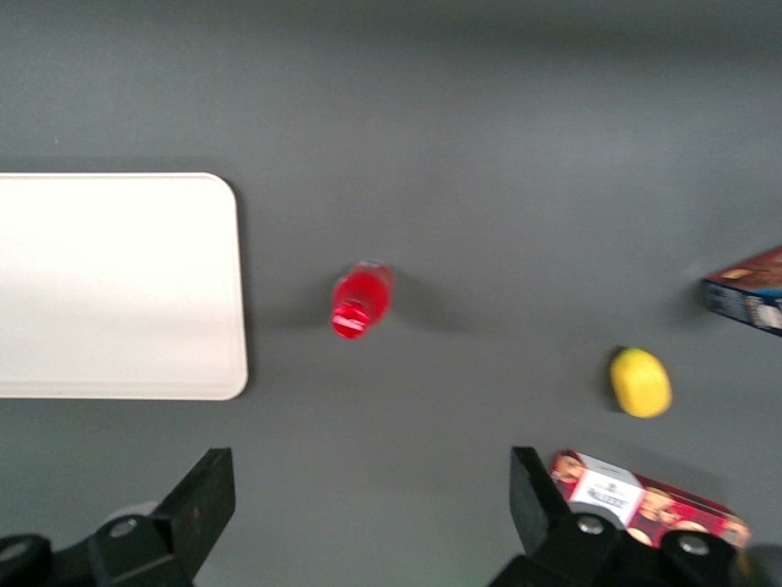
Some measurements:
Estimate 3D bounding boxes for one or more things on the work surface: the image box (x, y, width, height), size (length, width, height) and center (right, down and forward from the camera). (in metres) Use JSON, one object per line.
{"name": "red bottle", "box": [331, 262, 62, 77], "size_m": [0.049, 0.043, 0.174], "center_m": [-0.023, -0.005, 0.458]}
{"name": "yellow lemon", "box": [610, 349, 62, 69], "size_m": [0.074, 0.054, 0.053], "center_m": [0.279, 0.099, 0.535]}

